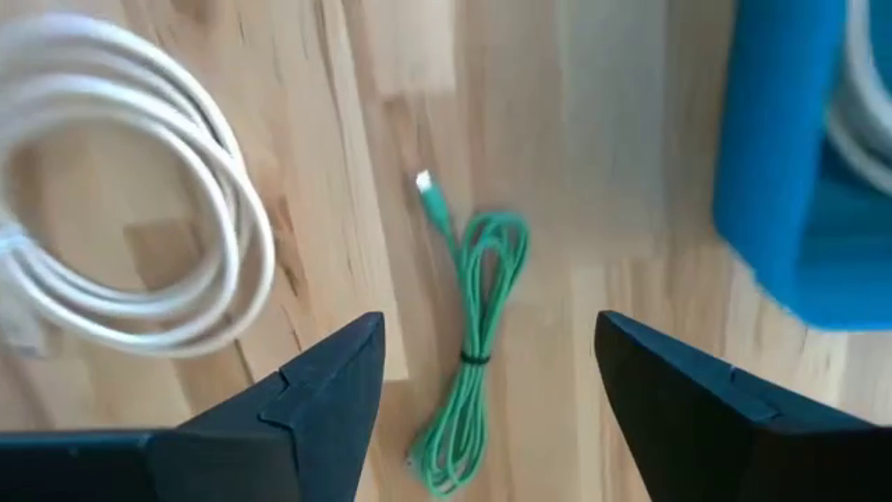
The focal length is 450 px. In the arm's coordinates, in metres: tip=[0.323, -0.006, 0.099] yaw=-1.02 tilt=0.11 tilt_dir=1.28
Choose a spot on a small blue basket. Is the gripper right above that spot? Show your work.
Small blue basket: pixel (788, 230)
Spot straight below the gripper: (494, 226)
Error right in the picture ~ 0.093 m
Error up in the picture ~ 0.014 m
Picture right, in the arm's axes = (cos(yaw), sin(yaw)) = (cos(-1.02), sin(-1.02)) = (0.523, -0.852)
Picture up, in the arm's axes = (-sin(yaw), cos(yaw)) = (0.852, 0.523)
Move = error right * picture right + error up * picture up = 0.093 * (0.523, -0.852) + 0.014 * (0.852, 0.523) = (0.061, -0.072) m
Target = tip + move = (0.323, -0.006) + (0.061, -0.072) = (0.384, -0.078) m
Length of the move = sqrt(0.061**2 + (-0.072)**2) = 0.094 m
Lined up (within 0.02 m)? 0.094 >= 0.02, so no
